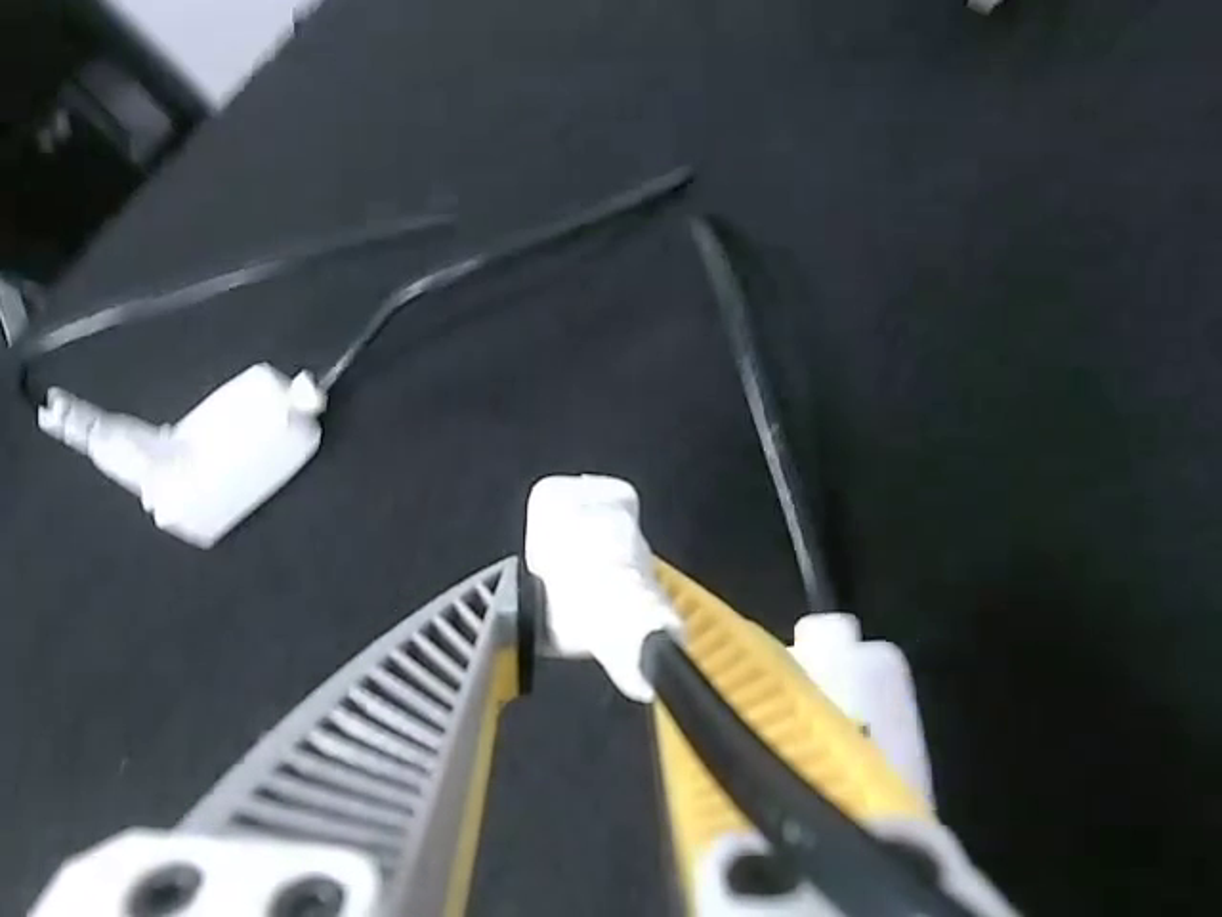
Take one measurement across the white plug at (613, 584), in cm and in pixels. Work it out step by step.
True size ≈ 1.6 cm
Edge pixels: (546, 601), (656, 575)
Apparent size = √((656 − 546)² + (601 − 575)²) = 113 px
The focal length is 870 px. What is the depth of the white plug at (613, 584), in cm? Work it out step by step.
Depth = focal length × true size ÷ apparent size = 870 × 1.6 ÷ 113 = 12.3 cm
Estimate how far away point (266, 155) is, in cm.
35.7
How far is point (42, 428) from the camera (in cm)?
32.6
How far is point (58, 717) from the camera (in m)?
0.25
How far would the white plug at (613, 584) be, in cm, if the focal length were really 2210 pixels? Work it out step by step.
Depth = focal length × true size ÷ apparent size = 2210 × 1.6 ÷ 113 = 31.3 cm
